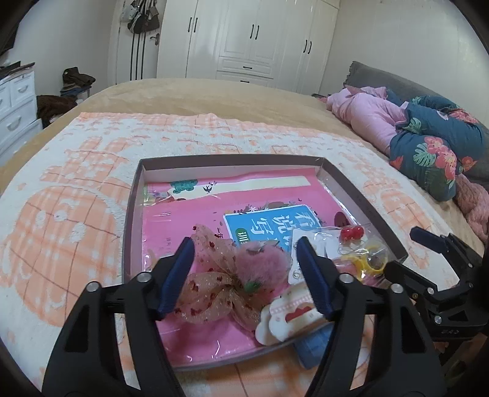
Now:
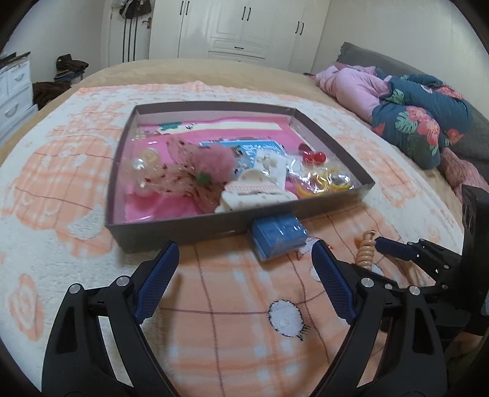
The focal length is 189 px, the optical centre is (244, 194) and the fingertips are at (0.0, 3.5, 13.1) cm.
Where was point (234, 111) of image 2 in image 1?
[258, 165]
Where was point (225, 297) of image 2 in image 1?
out of view
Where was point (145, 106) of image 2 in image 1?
[153, 160]
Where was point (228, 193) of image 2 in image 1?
[275, 322]
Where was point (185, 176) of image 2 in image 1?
[220, 290]
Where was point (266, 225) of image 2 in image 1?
[311, 342]
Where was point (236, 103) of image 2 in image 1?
[260, 155]
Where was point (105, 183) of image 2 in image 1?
[114, 274]
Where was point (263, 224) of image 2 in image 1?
[308, 340]
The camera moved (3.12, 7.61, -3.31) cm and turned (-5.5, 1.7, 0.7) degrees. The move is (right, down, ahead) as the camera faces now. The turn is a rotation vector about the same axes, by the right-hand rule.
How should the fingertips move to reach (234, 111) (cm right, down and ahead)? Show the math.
In image 1: (258, 165)
Lens distortion: too large to triangulate
Depth ≈ 31.1 cm
Right of the camera ≈ -1.7 cm
Down from the camera ≈ -14.7 cm
From the fingertips = (right, down, depth) - fingertips = (-1.7, -14.7, 31.1) - (0.0, 3.5, 13.1) = (-1.7, -18.2, 18.0) cm
If I closed now, would that point be between the fingertips? no
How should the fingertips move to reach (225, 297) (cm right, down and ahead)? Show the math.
In image 1: out of view, so can't triangulate
Depth ≈ 11.9 cm
Right of the camera ≈ -1.3 cm
Down from the camera ≈ 7.3 cm
From the fingertips = (right, down, depth) - fingertips = (-1.3, 7.3, 11.9) - (0.0, 3.5, 13.1) = (-1.3, 3.8, -1.2) cm
If I closed now, would that point be between the fingertips? no
